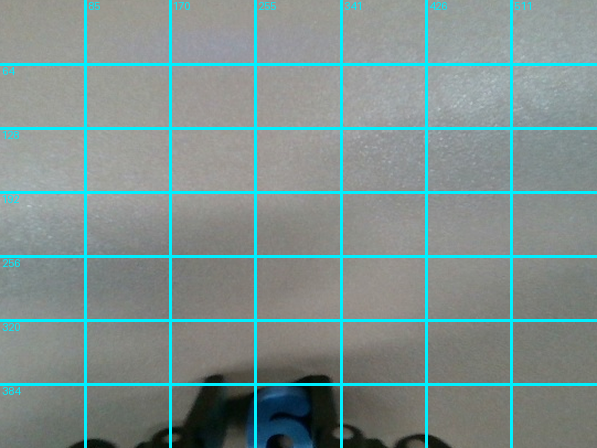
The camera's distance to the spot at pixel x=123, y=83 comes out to 14.6 centimetres.
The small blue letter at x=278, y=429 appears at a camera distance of 14.8 centimetres.
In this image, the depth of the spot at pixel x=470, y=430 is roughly 15.6 centimetres.
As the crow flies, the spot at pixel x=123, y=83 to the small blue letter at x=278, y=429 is 13.2 centimetres.
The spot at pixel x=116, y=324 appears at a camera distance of 15.3 centimetres.
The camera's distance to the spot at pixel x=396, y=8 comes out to 14.3 centimetres.
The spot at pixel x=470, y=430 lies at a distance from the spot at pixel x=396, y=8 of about 15.3 centimetres.
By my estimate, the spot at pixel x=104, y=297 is 15.2 centimetres from the camera.
